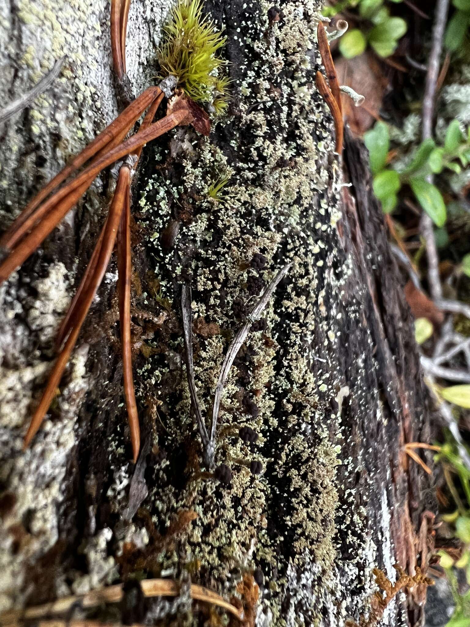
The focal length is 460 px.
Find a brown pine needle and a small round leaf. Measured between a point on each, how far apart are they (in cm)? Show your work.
Brown pine needle: pixel (127, 318), depth ≈ 5.7 cm
Small round leaf: pixel (430, 200), depth ≈ 11.0 cm
Gap across the image ≈ 6.6 cm
Depth gap = 11.0 − 5.7 = 5.3 cm
Total distance = √(gap across the image² + depth gap²) = √(6.6² + 5.3²) = 8.5 cm
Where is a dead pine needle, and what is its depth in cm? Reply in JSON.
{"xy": [331, 87], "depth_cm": 7.1}
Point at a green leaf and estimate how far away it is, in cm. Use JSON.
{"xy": [378, 145], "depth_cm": 10.8}
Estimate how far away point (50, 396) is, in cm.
5.1
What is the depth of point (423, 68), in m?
0.12
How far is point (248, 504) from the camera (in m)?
0.06
